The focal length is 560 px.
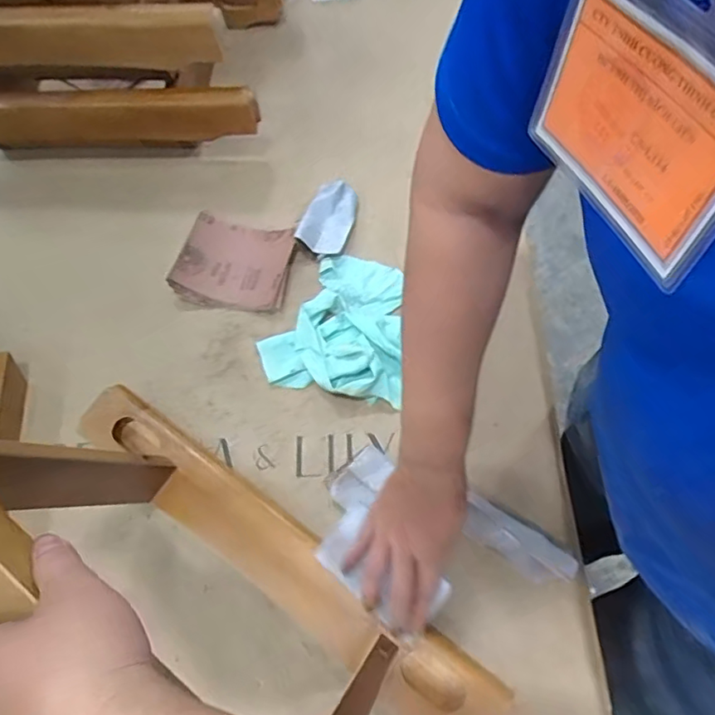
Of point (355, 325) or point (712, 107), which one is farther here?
point (355, 325)

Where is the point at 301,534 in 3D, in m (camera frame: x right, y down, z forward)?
(-0.053, 0.168, 0.535)

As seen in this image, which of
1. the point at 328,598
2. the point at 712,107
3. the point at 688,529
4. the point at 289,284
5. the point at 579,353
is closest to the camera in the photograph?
the point at 712,107

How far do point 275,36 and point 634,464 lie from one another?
82.9cm

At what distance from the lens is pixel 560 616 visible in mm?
522

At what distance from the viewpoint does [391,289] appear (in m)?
0.682

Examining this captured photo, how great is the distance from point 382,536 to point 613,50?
1.288 feet

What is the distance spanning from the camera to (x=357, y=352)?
0.607 meters

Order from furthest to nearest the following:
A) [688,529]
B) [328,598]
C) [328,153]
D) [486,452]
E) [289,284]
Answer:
1. [328,153]
2. [289,284]
3. [486,452]
4. [328,598]
5. [688,529]

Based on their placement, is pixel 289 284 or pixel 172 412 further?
pixel 289 284

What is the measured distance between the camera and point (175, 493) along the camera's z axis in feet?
1.821

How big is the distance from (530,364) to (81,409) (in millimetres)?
501

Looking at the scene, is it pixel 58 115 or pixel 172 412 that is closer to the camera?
pixel 172 412

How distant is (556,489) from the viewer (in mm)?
600

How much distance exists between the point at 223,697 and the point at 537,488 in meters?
0.365

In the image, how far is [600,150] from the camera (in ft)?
0.699

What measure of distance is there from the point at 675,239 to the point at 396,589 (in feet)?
1.216

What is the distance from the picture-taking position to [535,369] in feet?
2.065

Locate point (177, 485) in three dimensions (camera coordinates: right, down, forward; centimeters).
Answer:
(-17.8, 12.7, 55.8)

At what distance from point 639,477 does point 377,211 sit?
49.0cm

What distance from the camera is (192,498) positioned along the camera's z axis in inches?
21.74

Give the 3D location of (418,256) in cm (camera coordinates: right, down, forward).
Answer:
(4.3, -7.1, 39.7)

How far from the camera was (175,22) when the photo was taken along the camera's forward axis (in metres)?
0.630
